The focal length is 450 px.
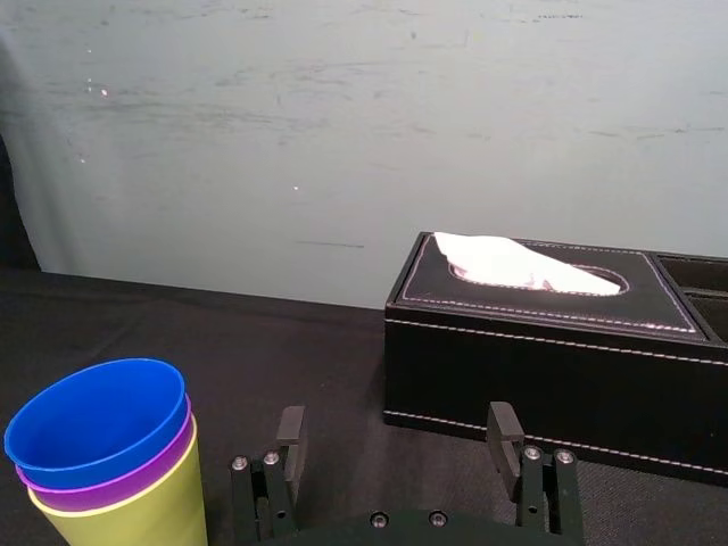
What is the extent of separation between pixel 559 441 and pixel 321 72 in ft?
1.771

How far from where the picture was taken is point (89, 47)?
2.229 feet

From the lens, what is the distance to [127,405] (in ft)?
0.702

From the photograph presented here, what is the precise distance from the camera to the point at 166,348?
0.391 m

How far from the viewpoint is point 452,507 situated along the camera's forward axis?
25.1cm

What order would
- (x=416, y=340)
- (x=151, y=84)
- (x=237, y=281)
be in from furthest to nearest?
(x=237, y=281)
(x=151, y=84)
(x=416, y=340)

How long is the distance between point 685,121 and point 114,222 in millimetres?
895

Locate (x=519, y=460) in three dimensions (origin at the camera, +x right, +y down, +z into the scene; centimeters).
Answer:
(5.2, 6.2, 15.3)

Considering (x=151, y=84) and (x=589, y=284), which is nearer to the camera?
(x=589, y=284)

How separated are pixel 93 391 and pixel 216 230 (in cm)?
59.7

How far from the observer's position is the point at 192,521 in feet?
0.654

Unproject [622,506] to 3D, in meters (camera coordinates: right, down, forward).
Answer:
(0.143, 0.128, 0.249)

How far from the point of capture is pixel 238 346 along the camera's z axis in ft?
1.291

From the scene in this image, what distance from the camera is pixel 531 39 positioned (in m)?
0.525

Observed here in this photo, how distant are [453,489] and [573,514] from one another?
14.0cm

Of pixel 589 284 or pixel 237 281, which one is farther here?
pixel 237 281

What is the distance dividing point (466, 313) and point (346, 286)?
50.2 cm

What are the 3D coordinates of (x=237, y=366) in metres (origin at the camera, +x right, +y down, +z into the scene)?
(-0.108, 0.071, 0.367)

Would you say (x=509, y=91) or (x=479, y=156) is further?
(x=479, y=156)

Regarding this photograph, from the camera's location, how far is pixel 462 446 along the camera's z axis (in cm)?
29.1

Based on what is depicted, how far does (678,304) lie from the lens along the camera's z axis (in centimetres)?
26.1

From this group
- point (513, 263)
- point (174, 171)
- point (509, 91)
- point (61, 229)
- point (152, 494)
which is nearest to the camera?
point (152, 494)

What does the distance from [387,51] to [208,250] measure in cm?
44.8
